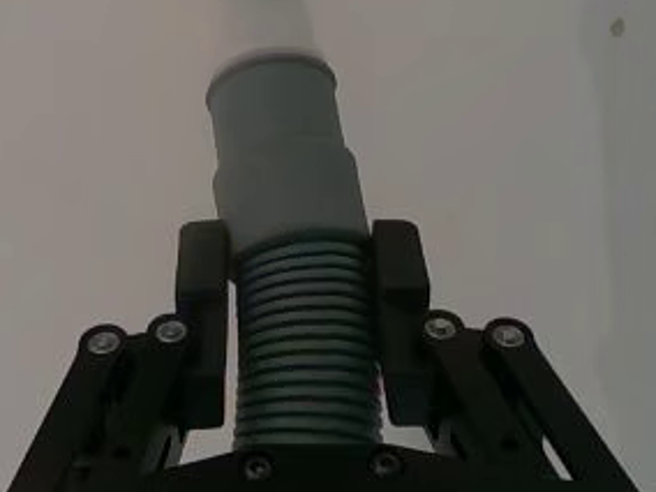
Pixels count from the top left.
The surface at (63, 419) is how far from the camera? The camera is 13.5 cm from the surface at (63, 419).
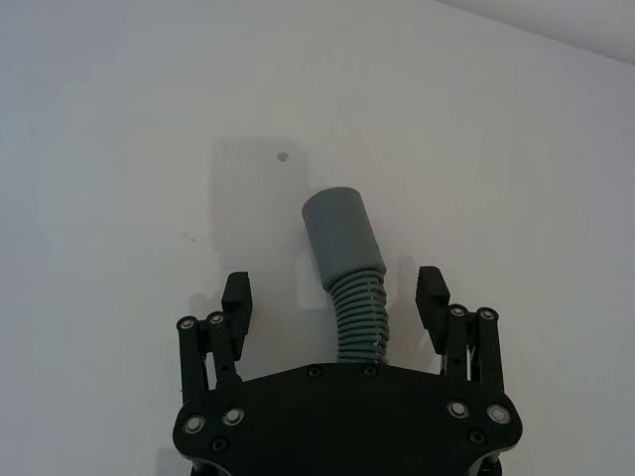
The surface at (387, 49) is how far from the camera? The camera is 22.9 cm from the surface at (387, 49).
